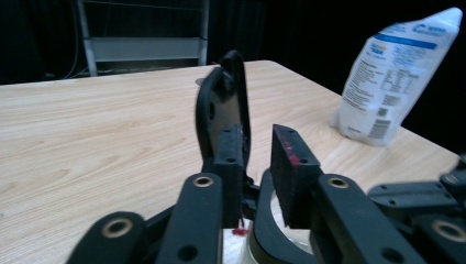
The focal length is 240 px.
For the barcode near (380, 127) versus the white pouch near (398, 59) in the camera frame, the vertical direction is down.
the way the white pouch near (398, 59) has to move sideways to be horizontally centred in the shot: left.
